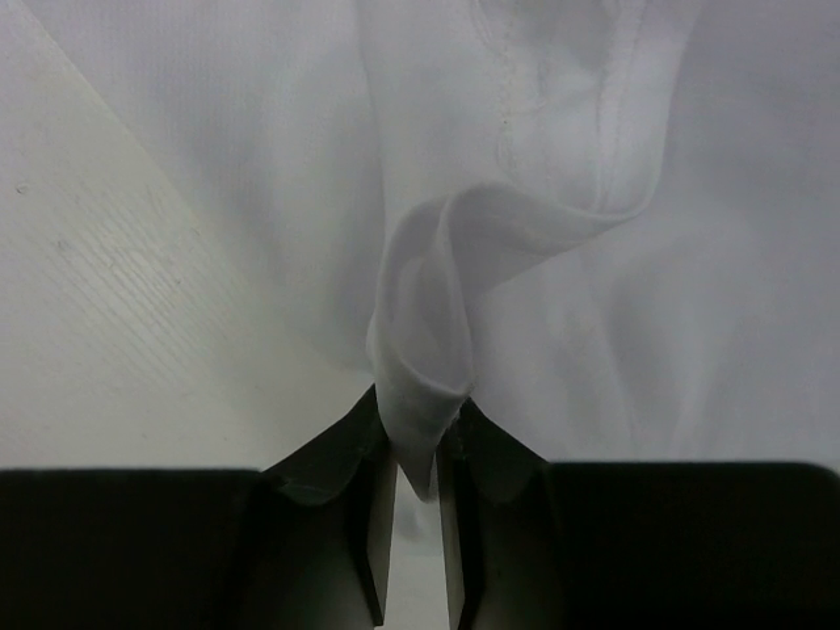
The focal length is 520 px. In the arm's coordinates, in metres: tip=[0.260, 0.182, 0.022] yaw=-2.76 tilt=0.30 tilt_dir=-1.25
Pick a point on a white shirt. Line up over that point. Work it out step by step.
White shirt: at (423, 315)
Going straight down, the gripper lands at: (415, 385)
Error right in the picture ≈ 0.003 m
Error up in the picture ≈ 0.017 m
Picture right, in the arm's axes = (cos(yaw), sin(yaw)) = (cos(-2.76), sin(-2.76)) = (-0.928, -0.372)
Picture up, in the arm's axes = (-sin(yaw), cos(yaw)) = (0.372, -0.928)
Move = error right × picture right + error up × picture up = 0.003 × (-0.928, -0.372) + 0.017 × (0.372, -0.928) = (0.004, -0.017) m
New position = tip + move = (0.260, 0.182) + (0.004, -0.017) = (0.264, 0.165) m
Length of the move = √(0.004² + (-0.017)²) = 0.017 m
Already lined up (within 0.02 m)? 0.017 < 0.02, so yes
